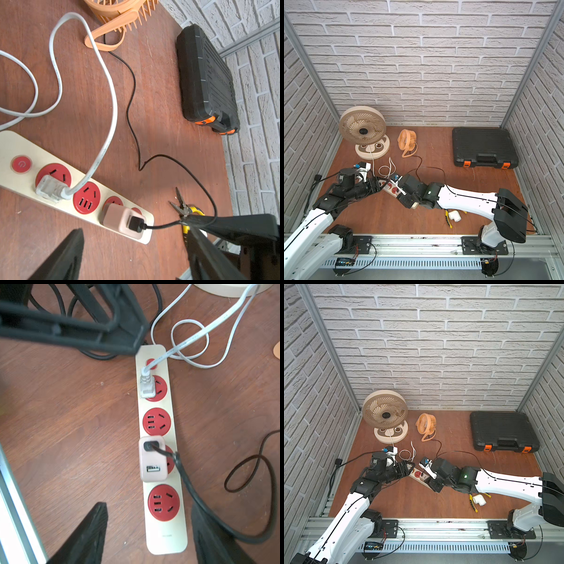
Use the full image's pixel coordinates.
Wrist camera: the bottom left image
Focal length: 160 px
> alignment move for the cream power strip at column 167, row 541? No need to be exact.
2 centimetres to the right and 10 centimetres down, roughly.
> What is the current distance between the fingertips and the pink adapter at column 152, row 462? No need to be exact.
5 centimetres, roughly.
